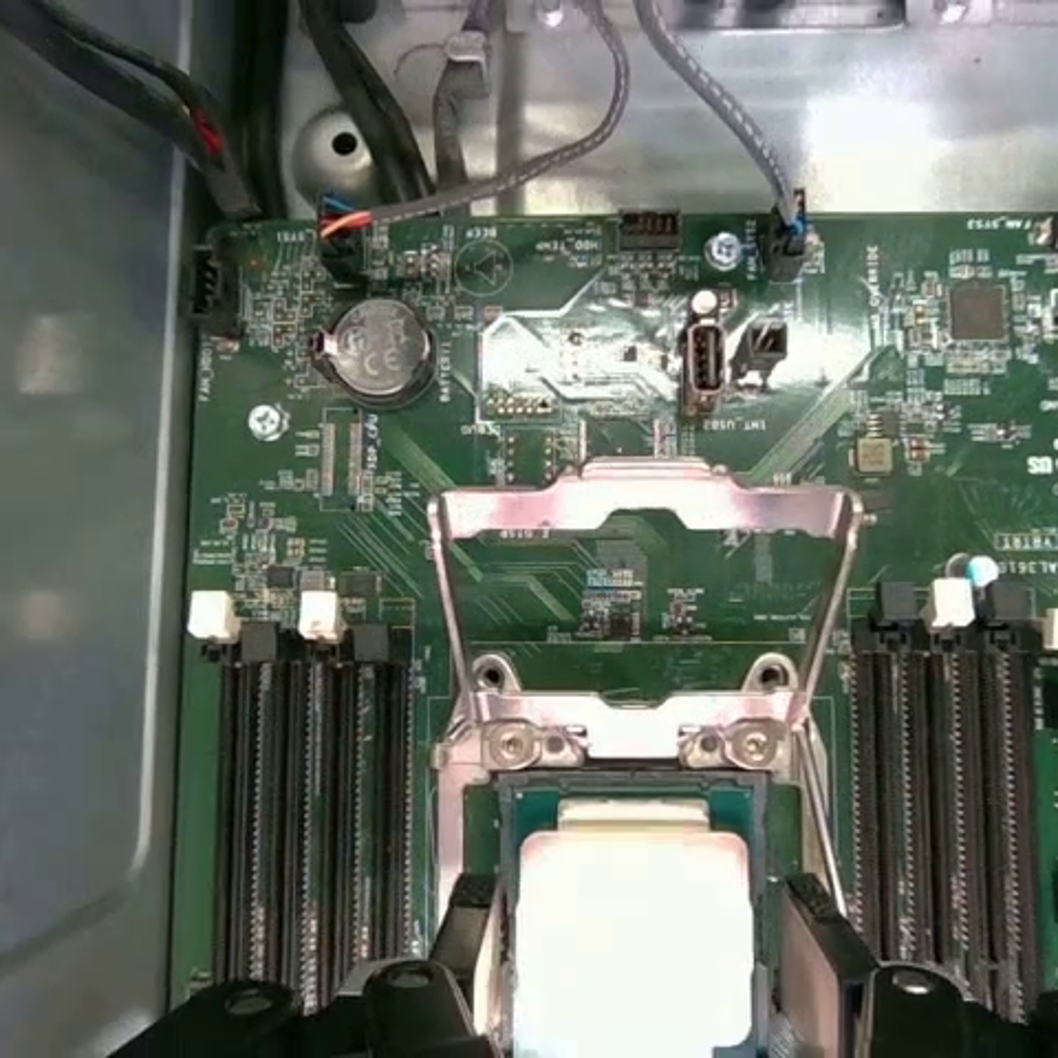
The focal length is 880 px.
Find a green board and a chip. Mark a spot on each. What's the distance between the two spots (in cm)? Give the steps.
Green board: at (918, 395), depth ≈ 17.8 cm
Chip: at (977, 303), depth ≈ 17.9 cm
Difference across the image ≈ 2.3 cm
Depth difference = 17.9 − 17.8 = 0.1 cm
Straight-line distance = √(difference across the image² + depth difference²) = √(2.3² + 0.1²) = 2.3 cm
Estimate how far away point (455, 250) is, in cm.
18.3
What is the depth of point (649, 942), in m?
0.154
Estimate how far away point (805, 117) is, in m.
0.199
